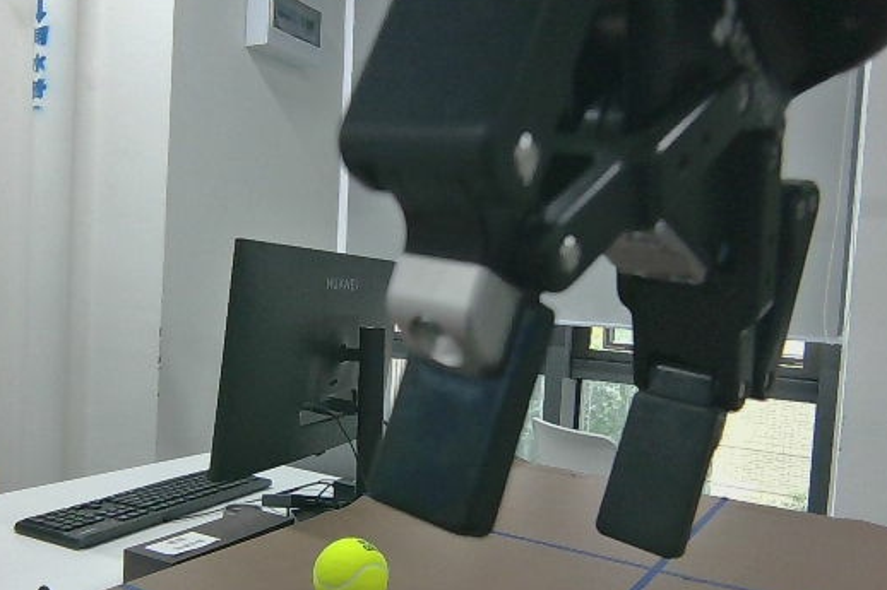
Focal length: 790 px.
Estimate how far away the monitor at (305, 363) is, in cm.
118.7
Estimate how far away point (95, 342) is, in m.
2.50
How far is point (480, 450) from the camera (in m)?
0.15
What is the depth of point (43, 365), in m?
2.48
